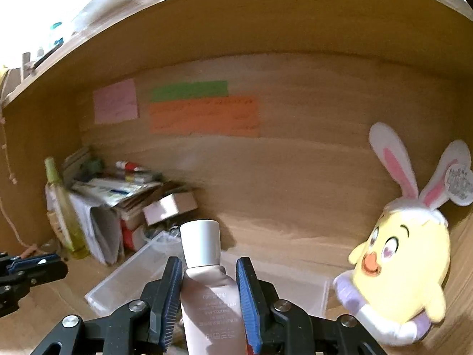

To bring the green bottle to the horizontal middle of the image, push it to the right.
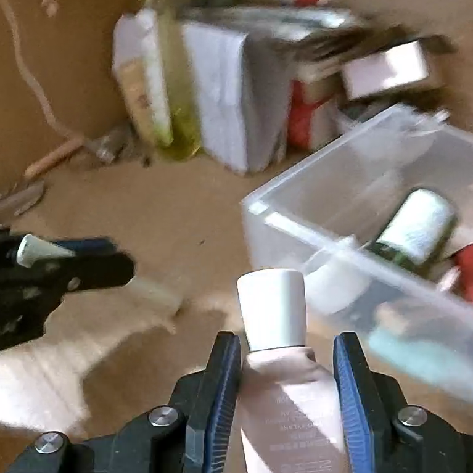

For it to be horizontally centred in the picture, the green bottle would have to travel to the left.
